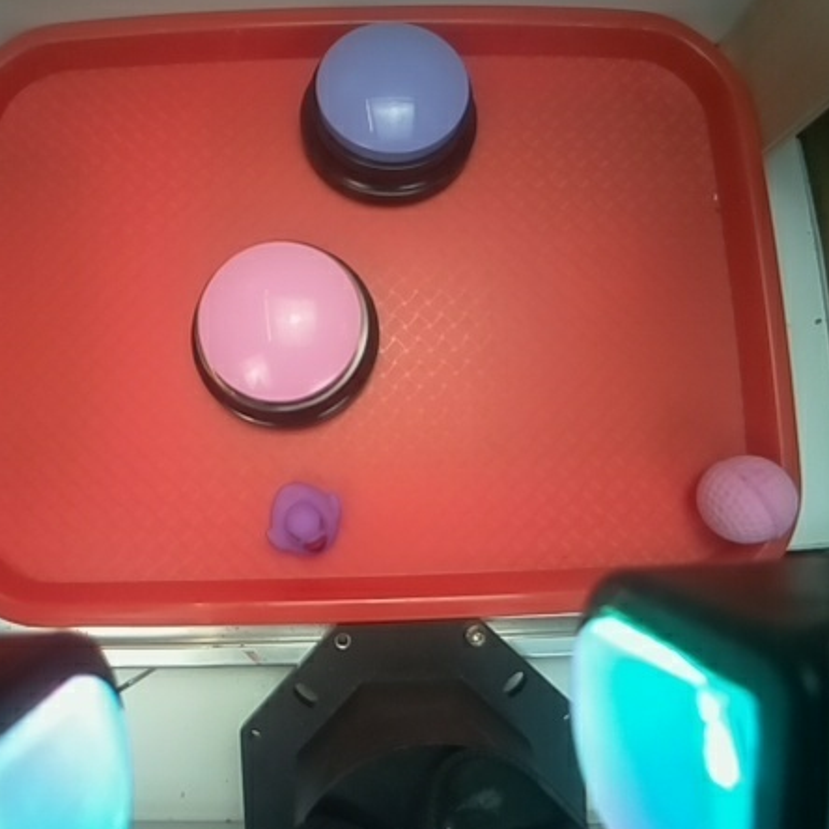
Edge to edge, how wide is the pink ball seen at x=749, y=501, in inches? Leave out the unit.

1.8

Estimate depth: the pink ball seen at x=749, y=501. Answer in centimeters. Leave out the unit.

27.7

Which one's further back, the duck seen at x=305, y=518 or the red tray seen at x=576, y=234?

red tray

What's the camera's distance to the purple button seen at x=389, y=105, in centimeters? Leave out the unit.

28.9

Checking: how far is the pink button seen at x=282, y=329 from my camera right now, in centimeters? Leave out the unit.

26.6

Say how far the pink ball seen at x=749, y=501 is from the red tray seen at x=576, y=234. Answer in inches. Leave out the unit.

6.2

